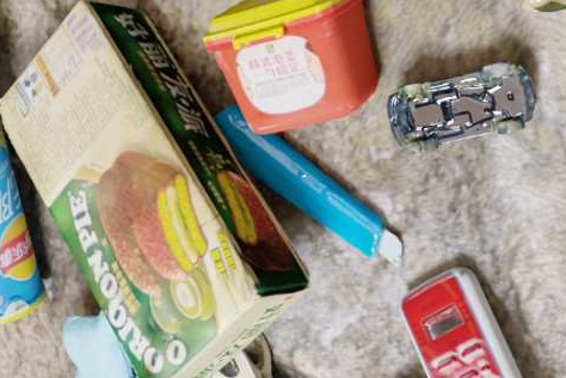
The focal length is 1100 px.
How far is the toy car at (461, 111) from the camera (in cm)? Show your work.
Endpoints: (390, 126), (534, 91)
Physical size ≈ 8.9 cm
Size in pixels = sqrt((534 - 390)^2 + (126 - 91)^2) = 148 px
Depth = focal length * physical size / size in pixels = 1100 * 8.9 / 148 = 66.1 cm
